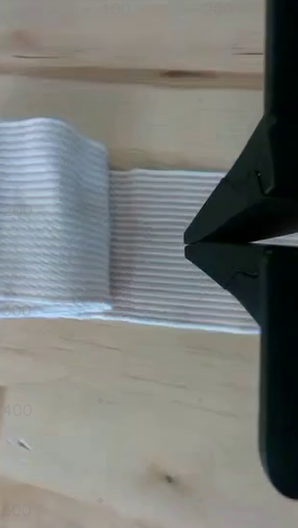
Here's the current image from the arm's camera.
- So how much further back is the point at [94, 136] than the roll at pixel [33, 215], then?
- 3.8 cm
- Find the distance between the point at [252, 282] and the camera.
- 6.1 cm
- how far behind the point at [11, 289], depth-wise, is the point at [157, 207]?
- 3.1 cm
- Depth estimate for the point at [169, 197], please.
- 15.9 cm
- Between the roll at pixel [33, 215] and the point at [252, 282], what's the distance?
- 10.2 cm
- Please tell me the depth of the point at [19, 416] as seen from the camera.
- 15.7 cm
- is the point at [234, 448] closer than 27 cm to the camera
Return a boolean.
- true
